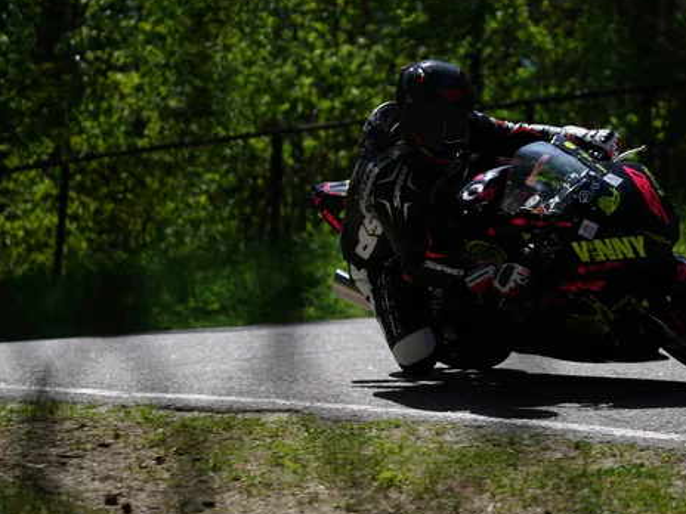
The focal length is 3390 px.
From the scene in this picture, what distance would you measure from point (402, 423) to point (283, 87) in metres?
39.0

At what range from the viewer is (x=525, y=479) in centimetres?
1203

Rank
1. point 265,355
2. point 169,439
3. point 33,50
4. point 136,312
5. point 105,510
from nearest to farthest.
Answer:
point 105,510
point 169,439
point 265,355
point 136,312
point 33,50

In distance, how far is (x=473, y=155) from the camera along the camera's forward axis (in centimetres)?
1803

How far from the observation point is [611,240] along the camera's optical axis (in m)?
15.6

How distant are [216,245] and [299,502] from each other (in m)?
26.7

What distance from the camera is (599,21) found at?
5240 cm

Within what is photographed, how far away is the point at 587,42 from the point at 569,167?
35.7 meters

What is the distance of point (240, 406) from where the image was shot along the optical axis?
1602 centimetres

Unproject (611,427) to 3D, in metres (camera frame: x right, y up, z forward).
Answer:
(1.12, -0.71, 14.10)

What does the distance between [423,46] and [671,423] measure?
1579 inches

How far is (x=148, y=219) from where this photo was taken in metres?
44.7

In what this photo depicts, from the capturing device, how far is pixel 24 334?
101 ft

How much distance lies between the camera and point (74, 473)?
12.9 m

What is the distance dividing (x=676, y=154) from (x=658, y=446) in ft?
90.5

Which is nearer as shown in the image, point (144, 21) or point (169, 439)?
point (169, 439)

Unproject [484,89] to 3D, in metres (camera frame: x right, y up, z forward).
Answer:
(2.28, 2.71, 54.63)

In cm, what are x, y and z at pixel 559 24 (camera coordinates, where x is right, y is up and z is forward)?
(388, 417, 6071)

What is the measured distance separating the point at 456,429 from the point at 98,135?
39.9 m

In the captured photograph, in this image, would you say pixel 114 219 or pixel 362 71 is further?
pixel 362 71

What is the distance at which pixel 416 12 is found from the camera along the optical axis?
2134 inches

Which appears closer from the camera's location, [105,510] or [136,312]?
[105,510]

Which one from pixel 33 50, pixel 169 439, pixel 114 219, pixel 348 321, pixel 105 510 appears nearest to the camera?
pixel 105 510
